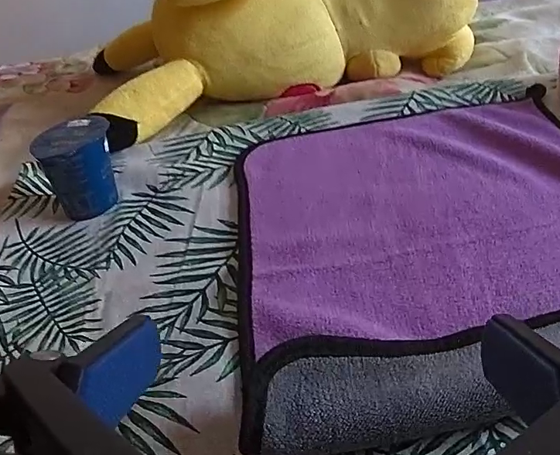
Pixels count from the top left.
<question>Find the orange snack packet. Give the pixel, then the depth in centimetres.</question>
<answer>not in the image</answer>
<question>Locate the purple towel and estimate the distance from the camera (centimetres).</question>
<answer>(x=441, y=211), 37.7 cm</answer>
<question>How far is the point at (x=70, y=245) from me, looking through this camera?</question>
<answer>around 42.4 cm</answer>
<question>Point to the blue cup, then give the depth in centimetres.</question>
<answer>(x=79, y=167), 42.1 cm</answer>
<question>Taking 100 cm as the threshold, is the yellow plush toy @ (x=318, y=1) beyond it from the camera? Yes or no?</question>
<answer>no</answer>
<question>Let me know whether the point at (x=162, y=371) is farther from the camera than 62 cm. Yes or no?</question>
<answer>no</answer>
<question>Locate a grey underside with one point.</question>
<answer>(x=421, y=398)</answer>
